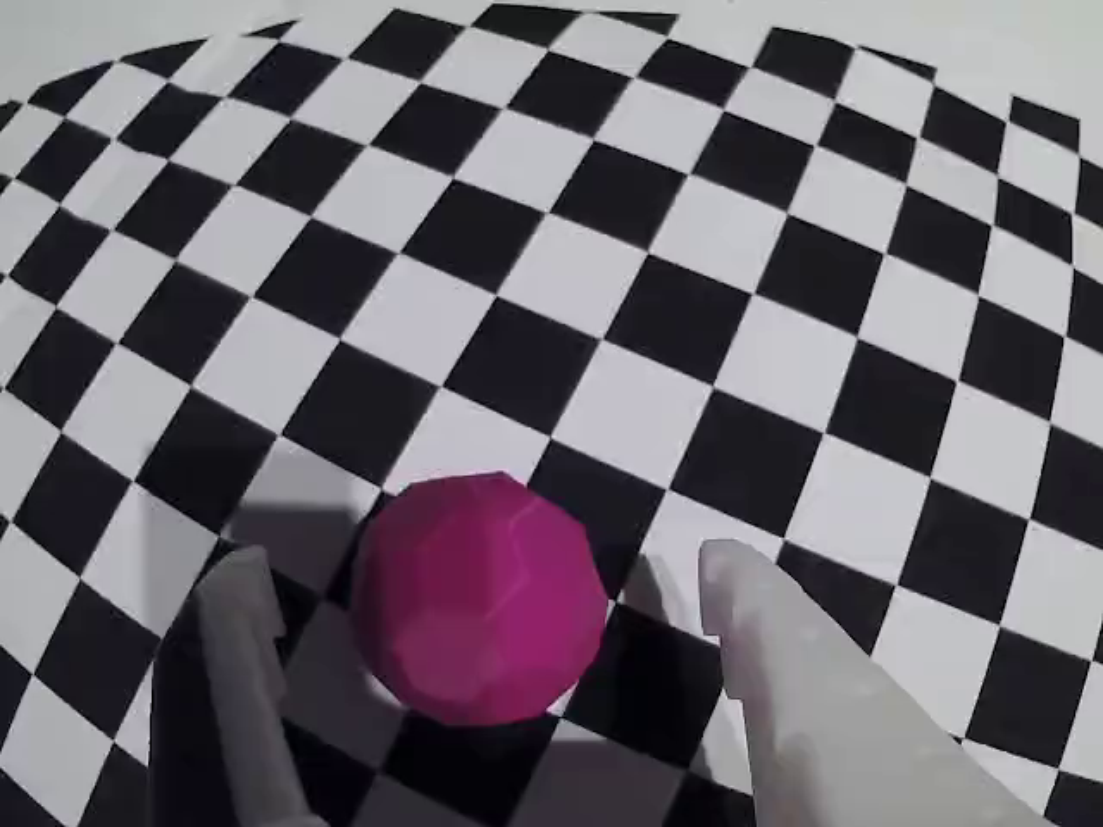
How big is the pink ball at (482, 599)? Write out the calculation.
Physical span ≈ 3.2 cm
Edge pixels: (352, 613), (602, 588)
Span in pixels = √((602 − 352)² + (613 − 588)²) = 251 px
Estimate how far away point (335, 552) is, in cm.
14.0
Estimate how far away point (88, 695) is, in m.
0.123
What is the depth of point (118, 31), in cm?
19.3
